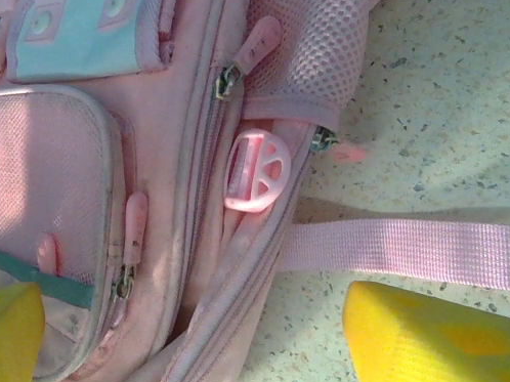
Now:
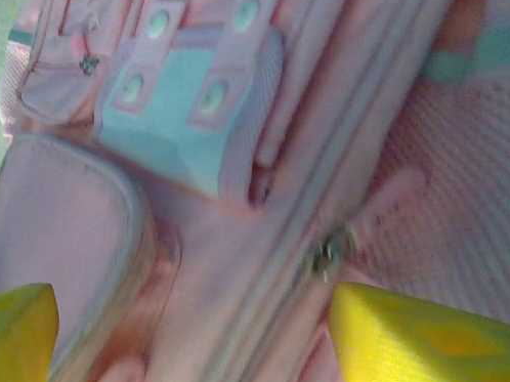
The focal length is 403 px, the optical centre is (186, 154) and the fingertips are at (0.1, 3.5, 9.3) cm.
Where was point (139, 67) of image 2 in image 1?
[45, 5]
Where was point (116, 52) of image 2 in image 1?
[17, 5]
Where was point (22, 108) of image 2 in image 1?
out of view
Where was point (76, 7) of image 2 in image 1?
out of view
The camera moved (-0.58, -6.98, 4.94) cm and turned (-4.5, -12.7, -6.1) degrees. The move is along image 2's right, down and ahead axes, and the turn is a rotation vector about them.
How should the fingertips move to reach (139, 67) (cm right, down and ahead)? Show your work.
In image 1: (45, 5)
Lens distortion: small
With the camera's turn undone = (45, 5) rotated by (4.5, 12.7, 6.1) degrees = (154, -34)
Parallax in y = -34 - 67 = -101 px
Pixels from centre = -34 - 154 = -188 px
Depth = (focal length · move down - pixels from centre · move ahead) / parallax = (403 · (-6.98) - (-188) · 4.94) / (-101) = (-2812.94 - (-928.72)) / (-101) = -1884.22 / (-101) = 18.7 cm
Right of the camera = (x - centre x) · depth / focal length = (139 - 186) · 18.7 / 403 = -2.2 cm
Down from the camera = (y - centre y) · depth / focal length = (67 - 154) · 18.7 / 403 = -4.0 cm
Offset = (right, down, depth) - fingertips = (-2.2, -4.0, 18.7) - (0.1, 3.5, 9.3) = (-2.3, -7.5, 9.4) cm
Would the fingertips close on that exact spot? no
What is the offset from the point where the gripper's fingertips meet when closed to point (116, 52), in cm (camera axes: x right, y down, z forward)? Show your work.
In image 1: (17, 5)
Lens distortion: small
With the camera's turn undone = (17, 5) rotated by (4.5, 12.7, 6.1) degrees = (128, -34)
Parallax in y = -34 - 52 = -86 px
Pixels from centre = -34 - 154 = -188 px
Depth = (focal length · move down - pixels from centre · move ahead) / parallax = (403 · (-6.98) - (-188) · 4.94) / (-86) = (-2812.94 - (-928.72)) / (-86) = -1884.22 / (-86) = 21.9 cm
Right of the camera = (x - centre x) · depth / focal length = (116 - 186) · 21.9 / 403 = -3.8 cm
Down from the camera = (y - centre y) · depth / focal length = (52 - 154) · 21.9 / 403 = -5.5 cm
Offset = (right, down, depth) - fingertips = (-3.8, -5.5, 21.9) - (0.1, 3.5, 9.3) = (-3.9, -9.0, 12.6) cm
Would the fingertips close on that exact spot? no
